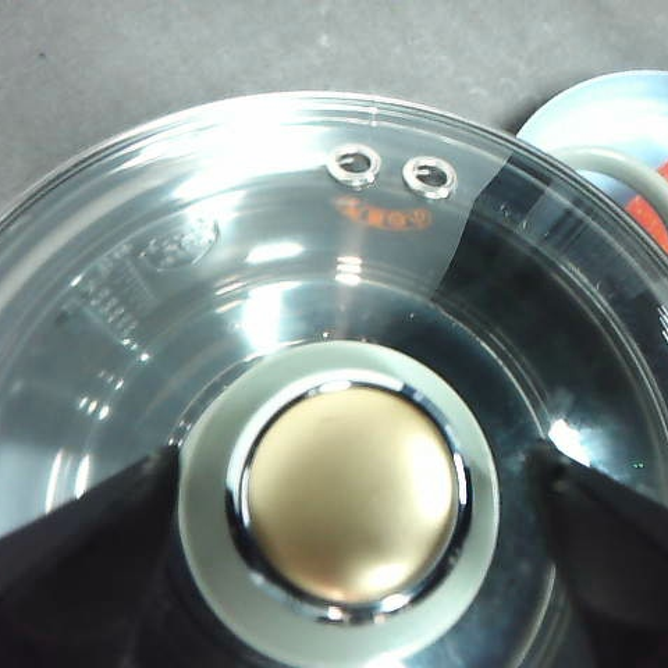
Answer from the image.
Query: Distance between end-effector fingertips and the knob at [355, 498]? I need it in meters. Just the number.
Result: 0.017
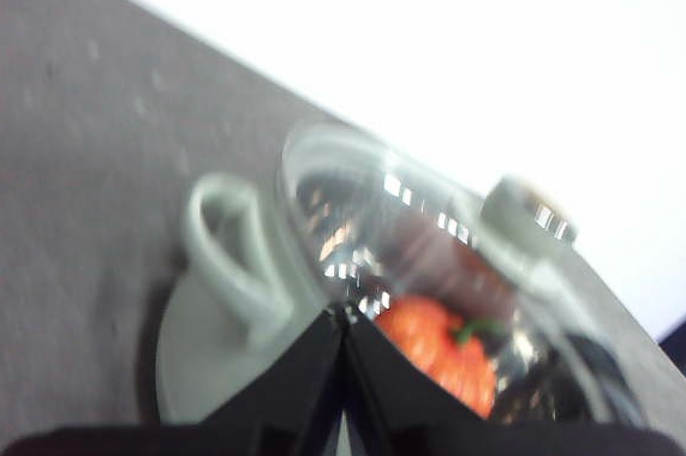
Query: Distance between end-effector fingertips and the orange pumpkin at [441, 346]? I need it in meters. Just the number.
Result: 0.178
